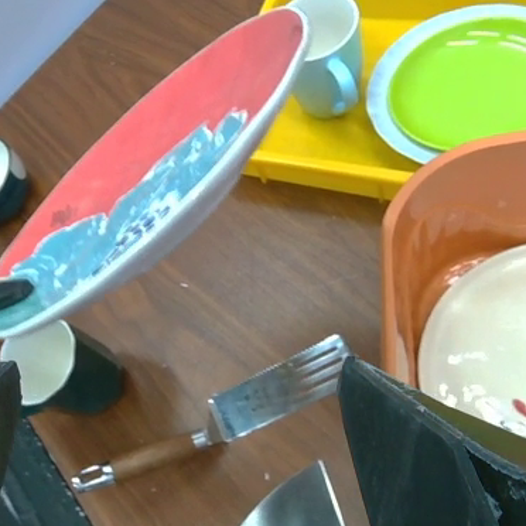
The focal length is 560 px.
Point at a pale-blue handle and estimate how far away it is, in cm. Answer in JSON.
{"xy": [337, 68], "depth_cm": 49.7}
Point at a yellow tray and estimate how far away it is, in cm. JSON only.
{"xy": [303, 160], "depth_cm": 51.9}
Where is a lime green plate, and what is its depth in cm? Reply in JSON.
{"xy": [488, 75], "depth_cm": 50.0}
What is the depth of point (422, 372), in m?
0.438
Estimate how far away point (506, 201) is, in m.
0.390
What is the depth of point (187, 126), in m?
0.295
